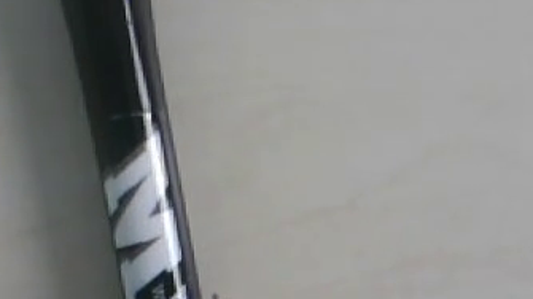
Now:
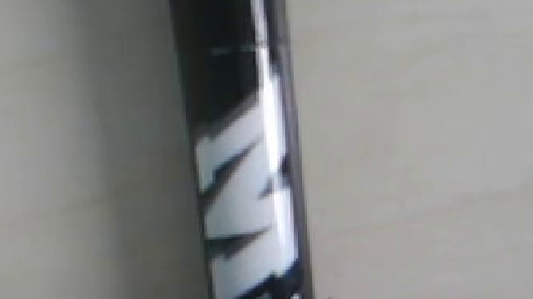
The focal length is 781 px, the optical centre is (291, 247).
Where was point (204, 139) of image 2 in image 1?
[109, 178]
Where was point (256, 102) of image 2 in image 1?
[144, 149]
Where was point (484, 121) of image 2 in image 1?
[315, 158]
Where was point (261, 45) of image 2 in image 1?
[146, 111]
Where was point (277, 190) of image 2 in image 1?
[164, 210]
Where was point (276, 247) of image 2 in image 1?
[165, 250]
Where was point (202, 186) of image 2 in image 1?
[110, 212]
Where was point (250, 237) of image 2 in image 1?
[146, 244]
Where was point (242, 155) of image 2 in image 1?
[136, 186]
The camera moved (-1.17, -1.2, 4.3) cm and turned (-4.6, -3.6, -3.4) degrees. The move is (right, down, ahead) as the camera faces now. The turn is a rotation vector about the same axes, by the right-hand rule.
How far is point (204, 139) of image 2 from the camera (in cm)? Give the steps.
Same point in image 1: (109, 178)
Lens distortion: small
With the camera's turn undone = (109, 178) rotated by (4.6, 3.6, 3.4) degrees = (165, 106)
Parallax in x = 165 - 204 = -39 px
Pixels from centre = 165 - 291 = -126 px
Depth = (focal length * move right - pixels from centre * move ahead) / parallax = (781 * (-1.17) - (-126) * 4.3) / (-39) = (-913.77 - (-541.8)) / (-39) = -371.97 / (-39) = 9.5 cm
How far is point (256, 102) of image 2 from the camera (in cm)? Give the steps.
Same point in image 1: (144, 149)
Lens distortion: small
With the camera's turn undone = (144, 149) rotated by (4.6, 3.6, 3.4) degrees = (201, 79)
Parallax in x = 201 - 256 = -55 px
Pixels from centre = 201 - 291 = -90 px
Depth = (focal length * move right - pixels from centre * move ahead) / parallax = (781 * (-1.17) - (-90) * 4.3) / (-55) = (-913.77 - (-387)) / (-55) = -526.77 / (-55) = 9.6 cm
